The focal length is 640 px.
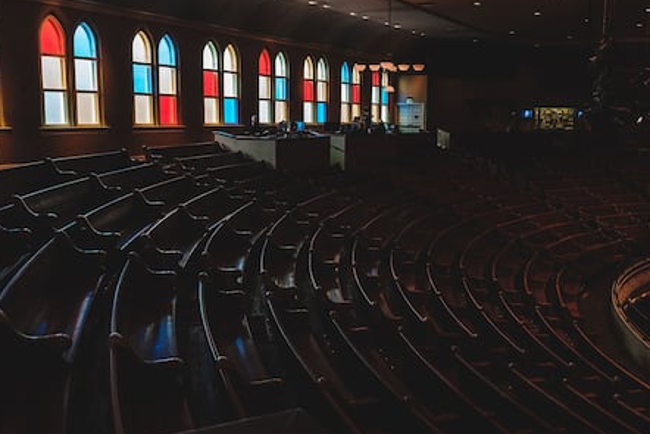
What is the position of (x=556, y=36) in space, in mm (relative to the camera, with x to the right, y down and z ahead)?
(7270, -5677, 19649)

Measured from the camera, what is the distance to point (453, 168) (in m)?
14.7

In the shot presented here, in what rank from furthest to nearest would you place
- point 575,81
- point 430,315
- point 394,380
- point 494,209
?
point 575,81 > point 494,209 > point 430,315 > point 394,380

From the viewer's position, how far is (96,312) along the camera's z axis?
3.75 m

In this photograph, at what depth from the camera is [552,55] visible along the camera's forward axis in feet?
71.7

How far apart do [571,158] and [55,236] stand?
16.3 metres

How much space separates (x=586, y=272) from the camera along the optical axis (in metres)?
10.3

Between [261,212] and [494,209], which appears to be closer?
[261,212]

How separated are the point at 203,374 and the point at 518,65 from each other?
21205 millimetres

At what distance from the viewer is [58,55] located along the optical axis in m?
11.0

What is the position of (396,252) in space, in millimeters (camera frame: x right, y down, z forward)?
(877, 431, 7830)

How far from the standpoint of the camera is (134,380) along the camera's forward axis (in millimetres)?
2767

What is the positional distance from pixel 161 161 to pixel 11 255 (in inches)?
207

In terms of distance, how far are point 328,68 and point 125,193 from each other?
13.1 metres

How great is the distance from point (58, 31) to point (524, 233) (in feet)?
29.2

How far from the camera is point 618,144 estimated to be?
18737 millimetres

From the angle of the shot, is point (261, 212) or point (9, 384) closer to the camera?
point (9, 384)

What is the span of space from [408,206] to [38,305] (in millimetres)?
7931

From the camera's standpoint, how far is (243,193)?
8793 millimetres

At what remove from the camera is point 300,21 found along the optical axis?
16350 mm

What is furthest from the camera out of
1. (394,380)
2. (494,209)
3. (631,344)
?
(494,209)

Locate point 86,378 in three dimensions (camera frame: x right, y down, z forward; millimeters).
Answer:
(-1086, 734, 2952)
